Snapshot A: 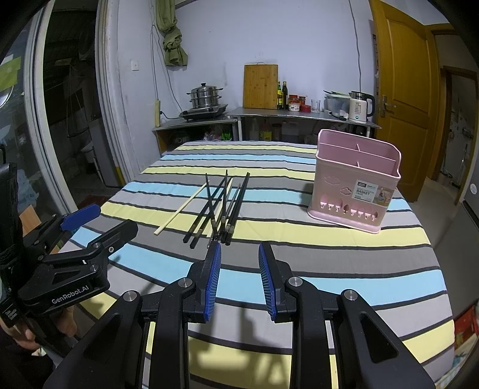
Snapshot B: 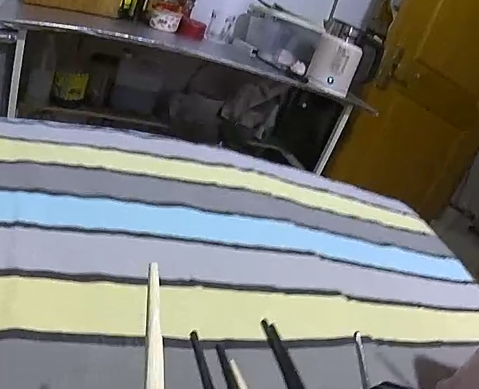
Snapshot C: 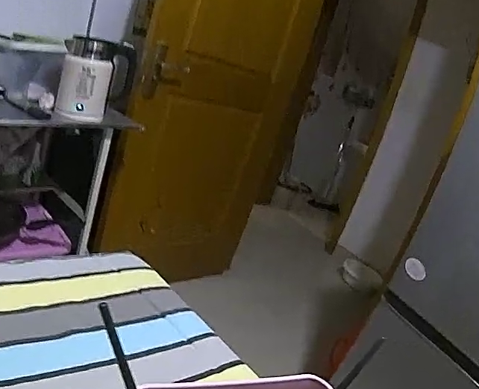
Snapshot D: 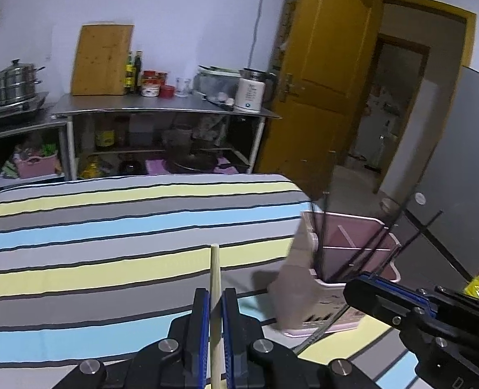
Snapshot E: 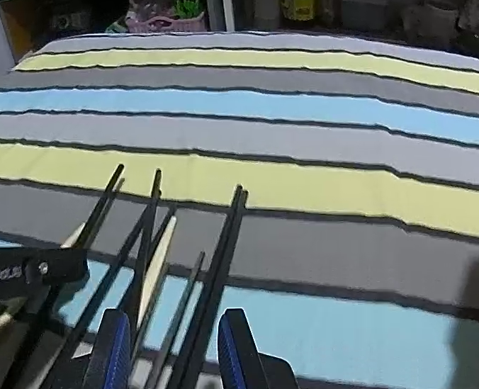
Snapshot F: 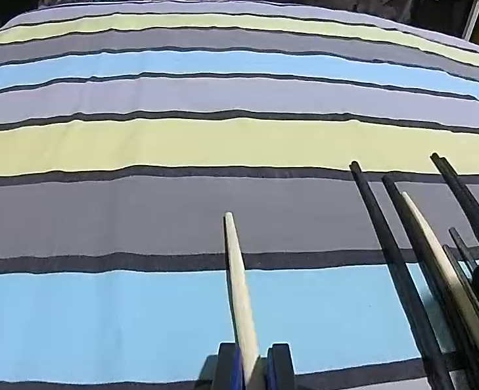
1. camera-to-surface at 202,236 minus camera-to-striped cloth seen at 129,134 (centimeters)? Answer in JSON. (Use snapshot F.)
{"estimate_cm": -4.8}
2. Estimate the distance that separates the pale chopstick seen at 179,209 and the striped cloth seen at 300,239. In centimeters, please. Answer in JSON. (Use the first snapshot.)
{"estimate_cm": 23.2}
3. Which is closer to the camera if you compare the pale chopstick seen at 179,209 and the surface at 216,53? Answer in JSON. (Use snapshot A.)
{"estimate": "pale chopstick seen at 179,209"}
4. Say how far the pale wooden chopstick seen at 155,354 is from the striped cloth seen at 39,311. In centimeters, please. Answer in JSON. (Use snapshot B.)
{"estimate_cm": 12.0}
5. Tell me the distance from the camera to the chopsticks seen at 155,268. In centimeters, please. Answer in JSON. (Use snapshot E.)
{"estimate_cm": 23.0}
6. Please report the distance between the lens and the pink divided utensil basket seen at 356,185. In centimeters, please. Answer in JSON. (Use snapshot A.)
{"estimate_cm": 23.8}
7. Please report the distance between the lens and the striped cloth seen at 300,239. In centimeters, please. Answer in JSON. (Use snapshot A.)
{"estimate_cm": 26.7}
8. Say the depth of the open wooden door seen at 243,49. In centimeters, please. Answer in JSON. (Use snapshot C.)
{"estimate_cm": 169.4}
